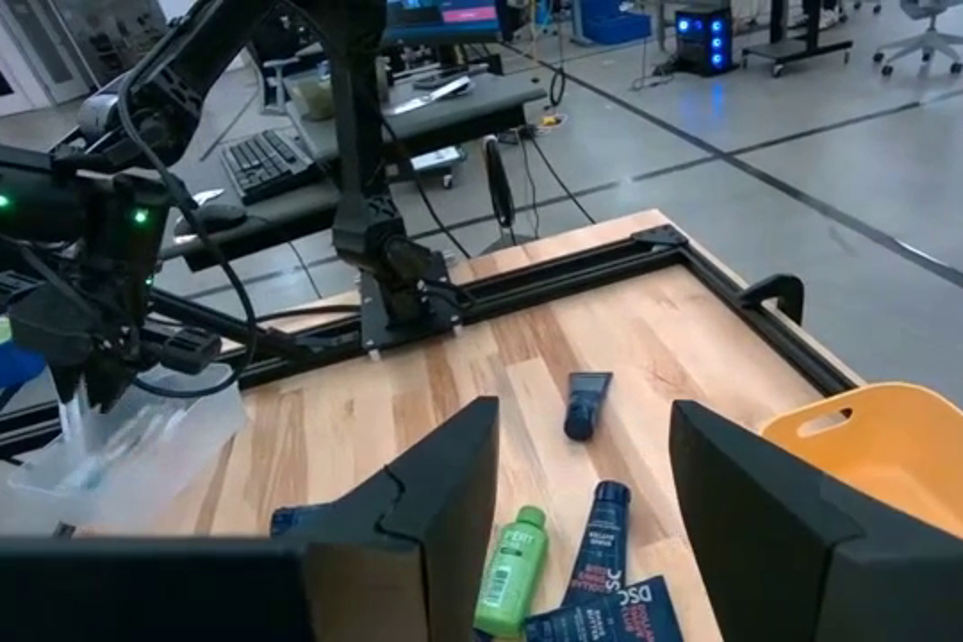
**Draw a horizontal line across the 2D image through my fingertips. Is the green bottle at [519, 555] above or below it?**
In the 2D image, the green bottle at [519, 555] is below the fingertips.

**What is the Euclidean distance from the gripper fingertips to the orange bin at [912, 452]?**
My estimate: 0.440 metres.

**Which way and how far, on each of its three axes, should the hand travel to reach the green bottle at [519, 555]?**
0.019 metres to the left, 0.257 metres down and 0.247 metres forward in the gripper frame.

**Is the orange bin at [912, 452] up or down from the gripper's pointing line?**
In the gripper's frame, pointing straight at the orange bin at [912, 452] requires the gripper to move down.

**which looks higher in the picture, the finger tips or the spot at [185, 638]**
The finger tips are higher in the picture.

